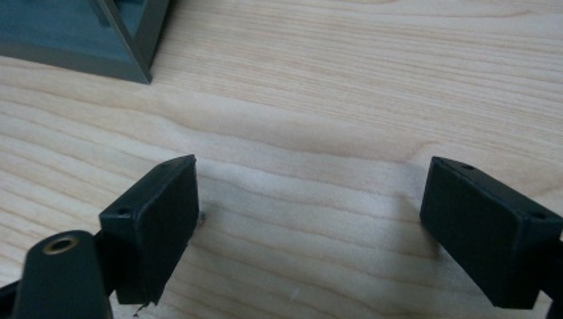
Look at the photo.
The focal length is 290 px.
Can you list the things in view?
Wooden surface, dark-framed object, black gripper fingers
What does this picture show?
My two black gripper fingers are open above a light wooden surface, with part of a dark-framed object at the top left.
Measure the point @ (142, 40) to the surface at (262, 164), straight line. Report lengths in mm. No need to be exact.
Approximately 81 mm
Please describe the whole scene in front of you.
I'm looking down at a pale surface with a clear wood grain. My black gripper fingers are apart at the left and right, with nothing held between them. The corner of a dark-framed object with a bluish interior shows at the top left.
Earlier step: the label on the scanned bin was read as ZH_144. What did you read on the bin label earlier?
The bin label read ZH_144.
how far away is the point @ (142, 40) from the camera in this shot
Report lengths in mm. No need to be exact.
Approximately 131 mm
